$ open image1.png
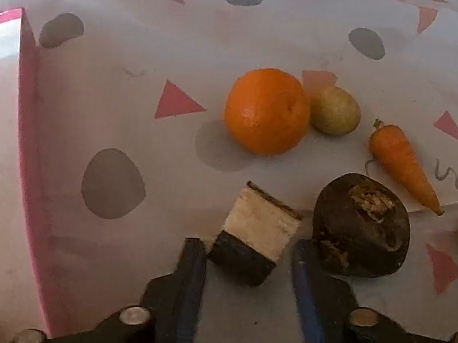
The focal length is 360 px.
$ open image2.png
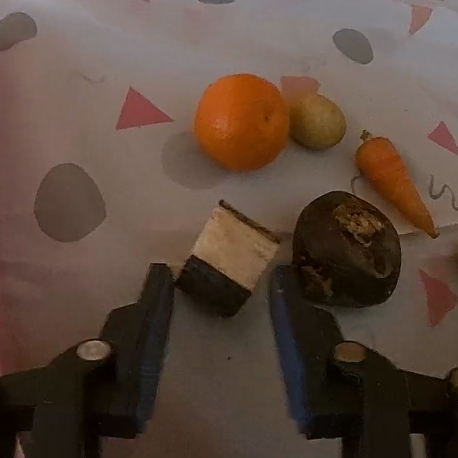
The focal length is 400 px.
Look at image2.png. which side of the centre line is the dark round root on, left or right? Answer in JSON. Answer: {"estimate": "right"}
